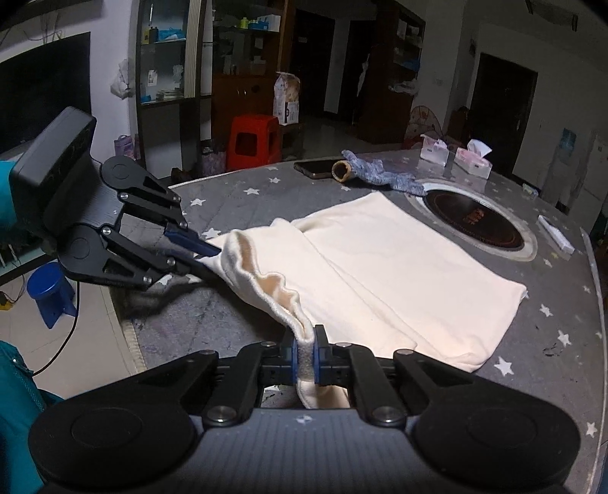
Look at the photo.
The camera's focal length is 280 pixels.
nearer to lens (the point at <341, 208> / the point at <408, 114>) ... The point at <341, 208>.
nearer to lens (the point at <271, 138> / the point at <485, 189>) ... The point at <485, 189>.
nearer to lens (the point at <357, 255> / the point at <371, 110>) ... The point at <357, 255>.
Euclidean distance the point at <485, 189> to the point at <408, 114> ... 386.2 centimeters.
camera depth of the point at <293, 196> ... 43.6 centimeters.
